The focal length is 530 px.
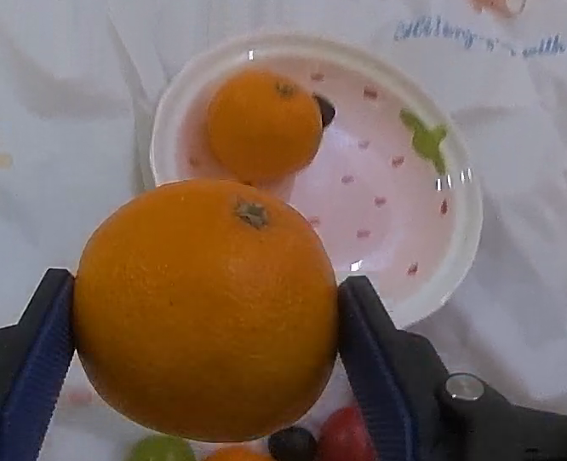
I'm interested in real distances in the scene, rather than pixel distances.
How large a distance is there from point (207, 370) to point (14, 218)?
18.5 centimetres

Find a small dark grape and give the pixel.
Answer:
[324, 112]

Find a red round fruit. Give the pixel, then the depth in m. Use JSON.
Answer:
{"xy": [346, 445], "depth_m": 0.232}

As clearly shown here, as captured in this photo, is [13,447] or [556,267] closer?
[13,447]

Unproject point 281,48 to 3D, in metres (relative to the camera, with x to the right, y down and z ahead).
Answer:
(0.000, -0.116, 0.322)

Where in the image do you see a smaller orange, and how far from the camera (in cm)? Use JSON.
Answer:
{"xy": [265, 125], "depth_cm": 26.4}

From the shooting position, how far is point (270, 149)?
10.58 inches

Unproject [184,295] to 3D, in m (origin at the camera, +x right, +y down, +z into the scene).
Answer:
(-0.018, 0.012, 0.095)

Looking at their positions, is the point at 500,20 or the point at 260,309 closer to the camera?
the point at 260,309

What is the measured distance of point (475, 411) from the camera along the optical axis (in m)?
0.08

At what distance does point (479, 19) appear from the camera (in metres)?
0.41

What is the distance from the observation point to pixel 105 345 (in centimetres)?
9.8

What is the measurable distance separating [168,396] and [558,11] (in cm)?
50.2

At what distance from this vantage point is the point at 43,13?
28.4 centimetres

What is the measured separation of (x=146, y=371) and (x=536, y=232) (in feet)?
1.00

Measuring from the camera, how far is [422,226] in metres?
0.31

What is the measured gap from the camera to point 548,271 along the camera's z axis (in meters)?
0.32

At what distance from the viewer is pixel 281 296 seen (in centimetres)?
10.1

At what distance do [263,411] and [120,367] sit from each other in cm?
3.0

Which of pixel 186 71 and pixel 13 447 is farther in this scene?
pixel 186 71
